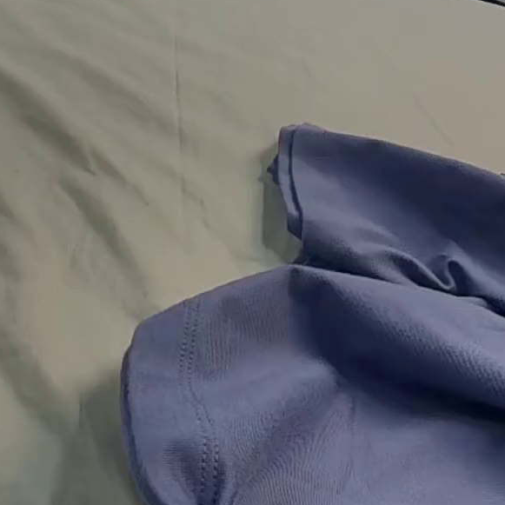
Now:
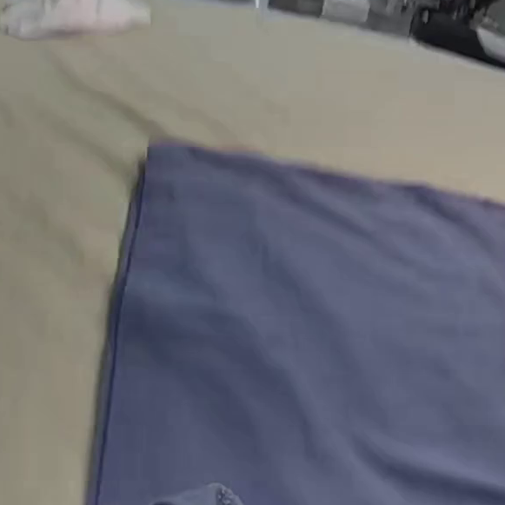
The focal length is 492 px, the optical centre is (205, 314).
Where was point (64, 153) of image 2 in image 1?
out of view
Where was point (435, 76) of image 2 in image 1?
[402, 5]
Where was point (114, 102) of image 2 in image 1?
out of view
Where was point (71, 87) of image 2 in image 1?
out of view
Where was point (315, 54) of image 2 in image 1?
out of view
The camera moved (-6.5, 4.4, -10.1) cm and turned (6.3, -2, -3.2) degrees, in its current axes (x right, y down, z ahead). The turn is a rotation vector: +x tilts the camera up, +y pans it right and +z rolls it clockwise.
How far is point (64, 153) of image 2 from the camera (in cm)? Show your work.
Match in image 1: out of view, so can't triangulate
Depth by eye ≈ 39.1 cm
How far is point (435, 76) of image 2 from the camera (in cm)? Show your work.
Match in image 1: (402, 5)
Lens distortion: too large to triangulate
Depth by eye ≈ 74.1 cm
